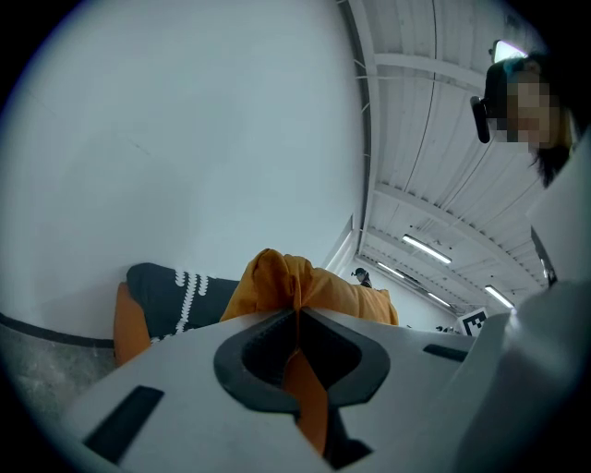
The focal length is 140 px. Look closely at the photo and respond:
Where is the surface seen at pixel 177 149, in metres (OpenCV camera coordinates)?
(-0.406, -0.309, 0.350)

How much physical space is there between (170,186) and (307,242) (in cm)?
129.0

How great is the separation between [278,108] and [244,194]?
18.87 inches

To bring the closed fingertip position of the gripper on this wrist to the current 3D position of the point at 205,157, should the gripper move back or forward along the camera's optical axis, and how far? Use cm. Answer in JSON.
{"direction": "forward", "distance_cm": 33.2}

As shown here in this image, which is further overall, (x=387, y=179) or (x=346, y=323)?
(x=387, y=179)

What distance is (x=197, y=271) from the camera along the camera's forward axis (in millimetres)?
619

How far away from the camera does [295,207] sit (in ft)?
3.510

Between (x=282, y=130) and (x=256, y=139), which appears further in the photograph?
(x=282, y=130)

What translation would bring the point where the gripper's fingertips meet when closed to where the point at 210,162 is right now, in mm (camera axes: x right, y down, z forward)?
(-344, -356, 355)

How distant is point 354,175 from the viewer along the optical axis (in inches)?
69.91

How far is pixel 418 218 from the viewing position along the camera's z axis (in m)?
2.246

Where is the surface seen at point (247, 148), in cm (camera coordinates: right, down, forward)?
(-21.6, -41.3, 55.8)

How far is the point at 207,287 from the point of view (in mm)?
646

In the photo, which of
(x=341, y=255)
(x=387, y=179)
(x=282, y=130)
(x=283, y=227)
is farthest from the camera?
(x=341, y=255)

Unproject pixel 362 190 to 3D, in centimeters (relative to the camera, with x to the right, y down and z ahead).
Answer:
(129.1, -91.5, 246.1)

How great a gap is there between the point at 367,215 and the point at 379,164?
1386 millimetres

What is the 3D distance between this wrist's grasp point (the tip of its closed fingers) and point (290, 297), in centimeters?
1.4

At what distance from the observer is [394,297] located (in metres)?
4.539

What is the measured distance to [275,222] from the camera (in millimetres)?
955

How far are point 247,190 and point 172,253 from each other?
46.1 centimetres

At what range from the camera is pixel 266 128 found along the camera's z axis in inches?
22.50

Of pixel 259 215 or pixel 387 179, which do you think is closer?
pixel 259 215

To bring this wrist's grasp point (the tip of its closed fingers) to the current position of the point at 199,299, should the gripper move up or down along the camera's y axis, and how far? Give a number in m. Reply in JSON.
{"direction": "down", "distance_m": 0.256}

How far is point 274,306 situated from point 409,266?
558.3cm

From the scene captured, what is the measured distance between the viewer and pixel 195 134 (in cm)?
36.9

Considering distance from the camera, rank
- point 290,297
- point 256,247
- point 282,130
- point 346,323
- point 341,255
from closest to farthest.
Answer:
point 346,323 < point 290,297 < point 282,130 < point 256,247 < point 341,255

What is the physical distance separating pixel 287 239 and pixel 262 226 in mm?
348
